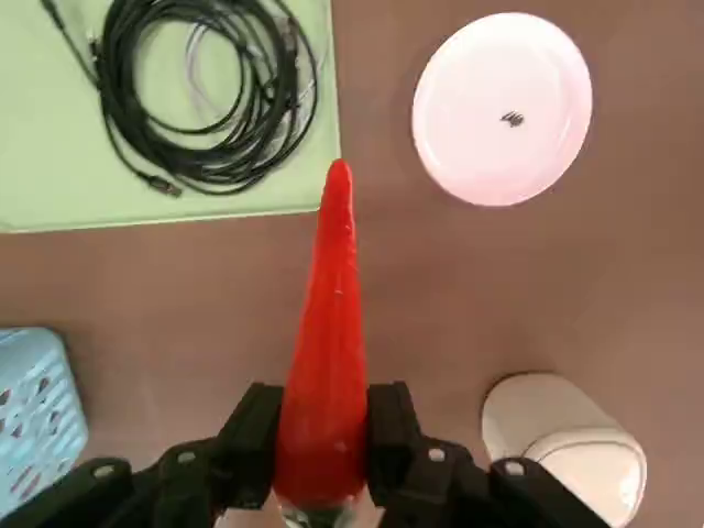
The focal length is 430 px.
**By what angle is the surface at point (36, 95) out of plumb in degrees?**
Approximately 89 deg.

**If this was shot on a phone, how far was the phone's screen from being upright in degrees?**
Approximately 73 deg.

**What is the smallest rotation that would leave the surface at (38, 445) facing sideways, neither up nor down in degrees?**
Approximately 7 deg.

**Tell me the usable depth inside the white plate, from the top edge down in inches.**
Approximately 0.5 in.

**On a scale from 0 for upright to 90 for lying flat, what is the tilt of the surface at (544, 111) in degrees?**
Approximately 88 deg.

